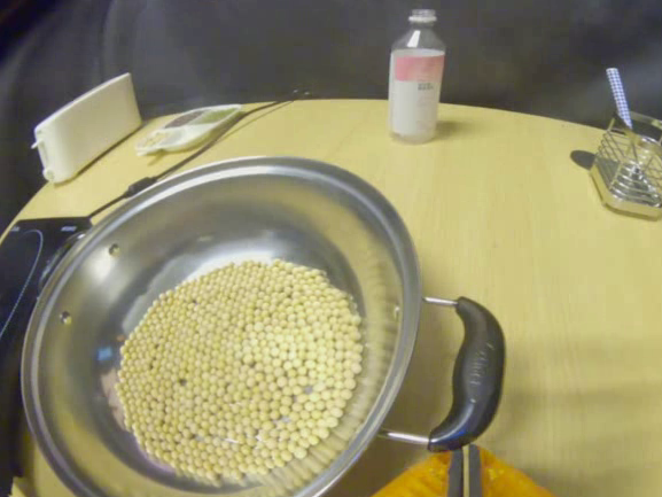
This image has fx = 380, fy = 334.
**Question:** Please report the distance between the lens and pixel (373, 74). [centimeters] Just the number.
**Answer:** 57.1

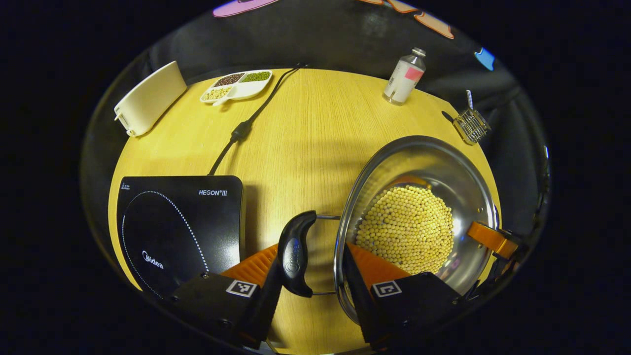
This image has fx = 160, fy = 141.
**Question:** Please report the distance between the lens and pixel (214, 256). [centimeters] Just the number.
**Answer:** 11.4

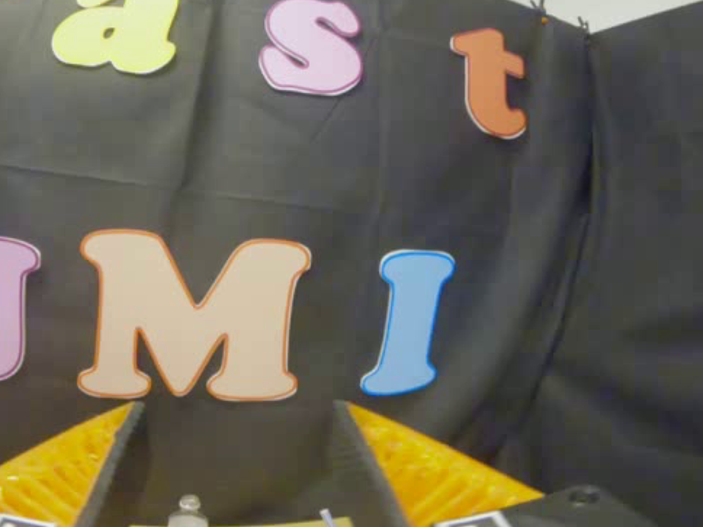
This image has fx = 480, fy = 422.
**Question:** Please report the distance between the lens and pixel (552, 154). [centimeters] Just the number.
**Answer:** 95.8

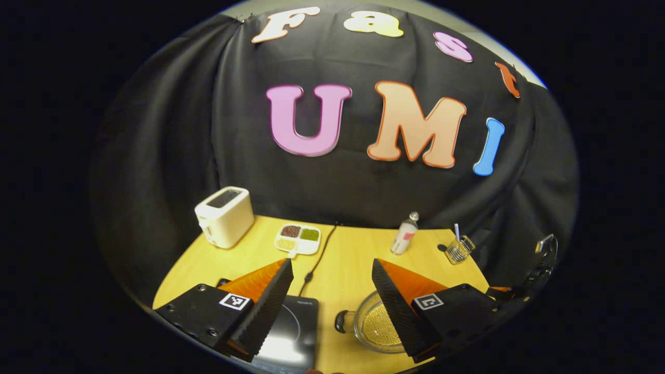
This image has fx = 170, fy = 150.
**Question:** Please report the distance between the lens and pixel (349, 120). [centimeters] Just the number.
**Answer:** 48.5

